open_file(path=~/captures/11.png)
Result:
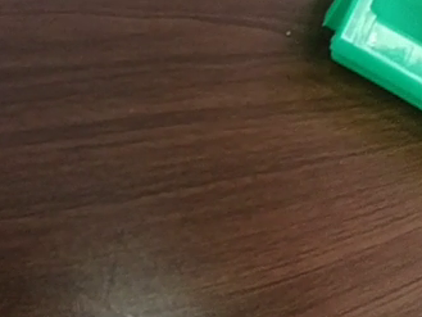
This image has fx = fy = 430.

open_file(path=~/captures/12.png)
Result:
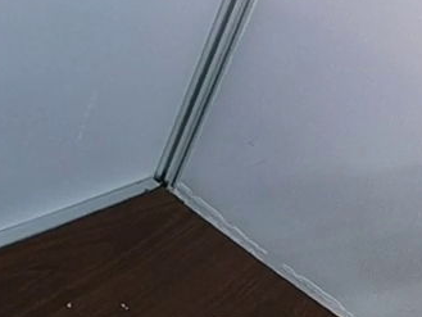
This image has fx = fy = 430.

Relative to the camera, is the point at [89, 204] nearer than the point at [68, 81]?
no

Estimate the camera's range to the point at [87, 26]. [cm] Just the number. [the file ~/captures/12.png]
40.1

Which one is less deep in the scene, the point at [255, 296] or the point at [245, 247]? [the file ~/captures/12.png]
point at [255, 296]

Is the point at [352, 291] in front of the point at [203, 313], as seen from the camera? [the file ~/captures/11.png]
no

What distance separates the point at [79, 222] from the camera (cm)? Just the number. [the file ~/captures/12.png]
50.7

